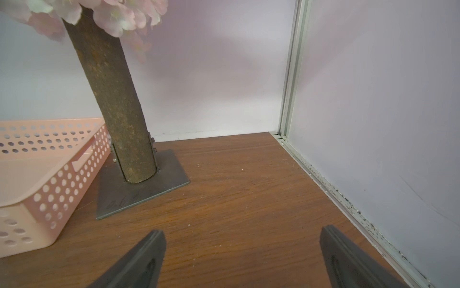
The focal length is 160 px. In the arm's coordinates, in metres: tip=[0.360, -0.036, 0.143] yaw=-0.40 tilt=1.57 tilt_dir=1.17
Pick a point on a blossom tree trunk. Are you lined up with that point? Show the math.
Blossom tree trunk: pixel (117, 104)
Where the gripper would land if lowered straight down: below the picture
Offset right in the picture ~ -0.178 m
Offset up in the picture ~ 0.178 m
Picture right, in the arm's axes = (cos(yaw), sin(yaw)) = (cos(-0.40), sin(-0.40)) = (0.921, -0.389)
Picture up, in the arm's axes = (-sin(yaw), cos(yaw)) = (0.389, 0.921)
Move = offset right * picture right + offset up * picture up = -0.178 * (0.921, -0.389) + 0.178 * (0.389, 0.921) = (-0.095, 0.233) m
Goal = tip + move = (0.360, -0.036) + (-0.095, 0.233) = (0.265, 0.197) m
Distance to move = sqrt((-0.095)**2 + 0.233**2) = 0.252 m
Lined up (within 0.02 m)? 0.252 >= 0.02, so no
